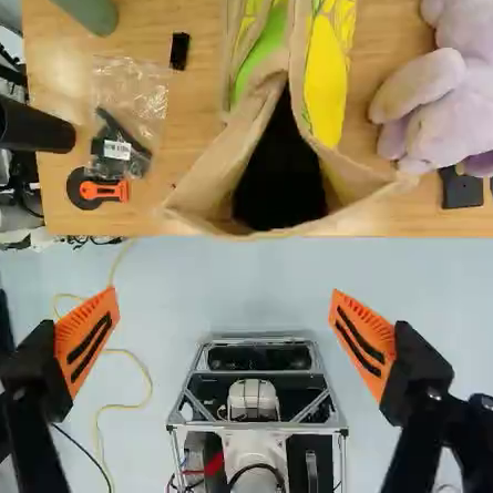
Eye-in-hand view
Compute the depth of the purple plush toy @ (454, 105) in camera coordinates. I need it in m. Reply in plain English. The camera is separated from the purple plush toy @ (454, 105) by 0.304 m.
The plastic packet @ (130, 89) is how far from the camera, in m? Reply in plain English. The plastic packet @ (130, 89) lies at roughly 0.507 m from the camera.
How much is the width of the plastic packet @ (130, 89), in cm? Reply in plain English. In reality, the plastic packet @ (130, 89) is 14.5 cm wide.
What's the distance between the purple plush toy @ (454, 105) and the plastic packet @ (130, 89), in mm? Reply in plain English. As the crow flies, the purple plush toy @ (454, 105) to the plastic packet @ (130, 89) is 511 mm.
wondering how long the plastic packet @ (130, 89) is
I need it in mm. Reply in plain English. The longest measurement of the plastic packet @ (130, 89) is around 220 mm.
